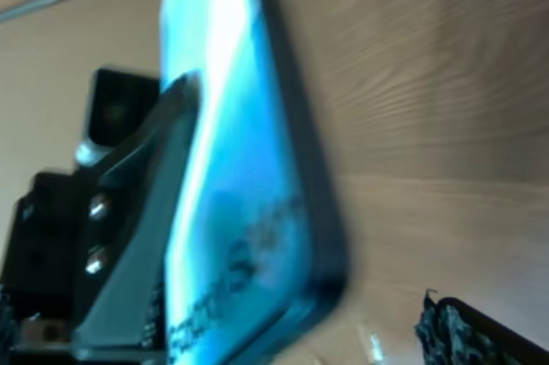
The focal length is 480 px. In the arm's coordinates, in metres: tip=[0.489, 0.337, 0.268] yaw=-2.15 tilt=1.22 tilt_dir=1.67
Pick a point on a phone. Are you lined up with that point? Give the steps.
Phone: at (256, 267)
Spot straight below the gripper: (224, 320)
Error right in the image ~ -0.001 m
Error up in the image ~ 0.028 m
Image right, in the arm's axes = (cos(yaw), sin(yaw)) = (cos(-2.15), sin(-2.15)) = (-0.547, -0.837)
Image up, in the arm's axes = (-sin(yaw), cos(yaw)) = (0.837, -0.547)
Move = error right * image right + error up * image up = -0.001 * (-0.547, -0.837) + 0.028 * (0.837, -0.547) = (0.024, -0.014) m
Target = tip + move = (0.489, 0.337) + (0.024, -0.014) = (0.513, 0.323) m
Length of the move = sqrt(0.024**2 + (-0.014)**2) = 0.028 m
Lined up (within 0.02 m)? 0.028 >= 0.02, so no
